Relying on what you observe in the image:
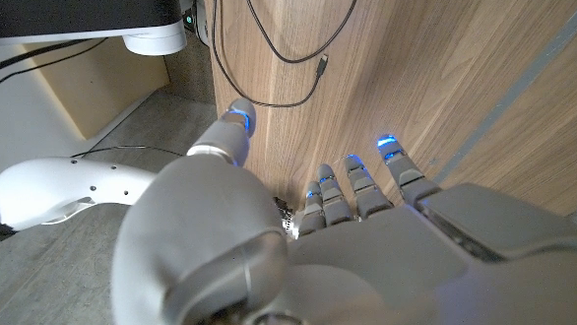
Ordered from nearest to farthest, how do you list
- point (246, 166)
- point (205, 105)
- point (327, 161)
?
point (327, 161)
point (246, 166)
point (205, 105)

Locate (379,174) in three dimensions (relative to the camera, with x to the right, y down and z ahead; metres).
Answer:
(0.194, 0.025, 0.471)

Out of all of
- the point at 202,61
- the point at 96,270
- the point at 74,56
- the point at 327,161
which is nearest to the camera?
the point at 327,161

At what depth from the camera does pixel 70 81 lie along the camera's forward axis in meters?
0.96

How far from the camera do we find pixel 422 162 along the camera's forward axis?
431 millimetres

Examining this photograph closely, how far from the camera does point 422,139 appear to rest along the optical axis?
0.40 metres

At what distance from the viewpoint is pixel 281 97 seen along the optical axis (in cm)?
39.7

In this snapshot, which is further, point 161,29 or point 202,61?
point 202,61

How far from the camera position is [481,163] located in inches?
16.09

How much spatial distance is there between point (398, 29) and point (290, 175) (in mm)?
329

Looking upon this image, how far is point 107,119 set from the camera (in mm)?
1181

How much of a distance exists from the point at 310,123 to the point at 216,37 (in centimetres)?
20.8

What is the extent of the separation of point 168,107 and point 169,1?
105.9 centimetres

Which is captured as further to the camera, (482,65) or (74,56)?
(74,56)

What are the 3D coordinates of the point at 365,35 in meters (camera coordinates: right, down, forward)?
(0.108, -0.163, 0.313)

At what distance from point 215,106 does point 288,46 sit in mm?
1299

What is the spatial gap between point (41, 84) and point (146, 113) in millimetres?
518

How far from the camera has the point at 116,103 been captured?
1209 millimetres

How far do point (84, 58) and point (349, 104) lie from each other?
1.26 m

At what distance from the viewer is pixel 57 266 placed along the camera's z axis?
2.438ft

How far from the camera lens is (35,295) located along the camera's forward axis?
2.230ft

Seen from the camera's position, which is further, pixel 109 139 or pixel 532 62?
pixel 109 139

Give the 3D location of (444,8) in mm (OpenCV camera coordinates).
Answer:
(193, -175, 280)
